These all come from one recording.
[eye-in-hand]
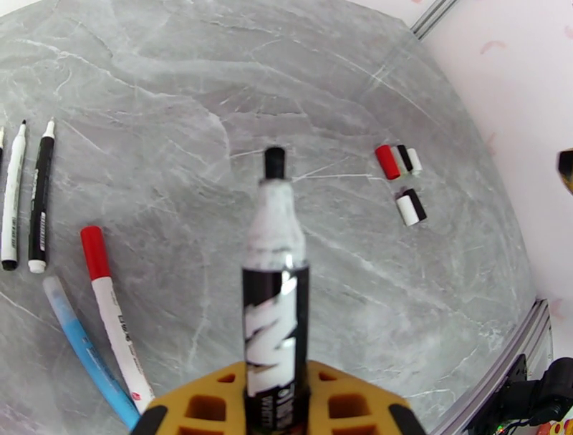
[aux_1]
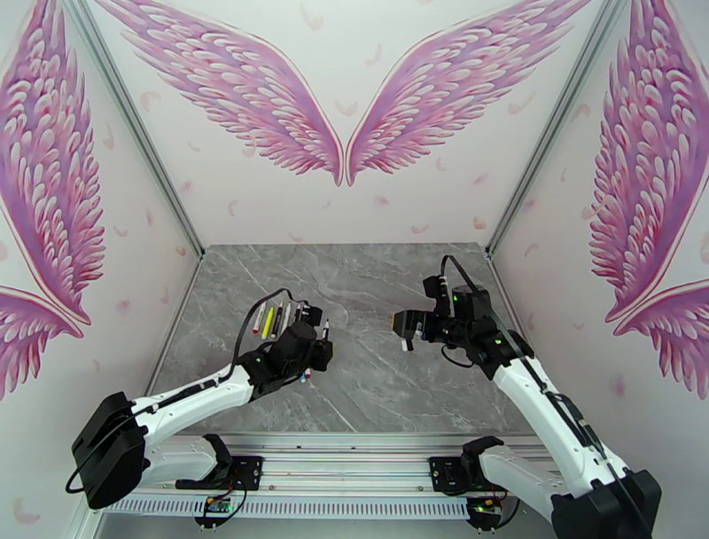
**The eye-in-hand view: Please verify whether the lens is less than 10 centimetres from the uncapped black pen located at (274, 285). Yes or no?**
yes

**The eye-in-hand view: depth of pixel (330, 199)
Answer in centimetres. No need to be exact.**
28

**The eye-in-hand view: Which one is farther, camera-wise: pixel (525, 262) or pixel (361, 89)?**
pixel (525, 262)

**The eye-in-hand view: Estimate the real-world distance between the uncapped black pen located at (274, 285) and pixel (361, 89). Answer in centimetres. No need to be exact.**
38

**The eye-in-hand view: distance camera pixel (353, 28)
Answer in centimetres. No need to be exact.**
43

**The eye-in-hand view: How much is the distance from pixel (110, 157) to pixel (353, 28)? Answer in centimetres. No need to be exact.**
45

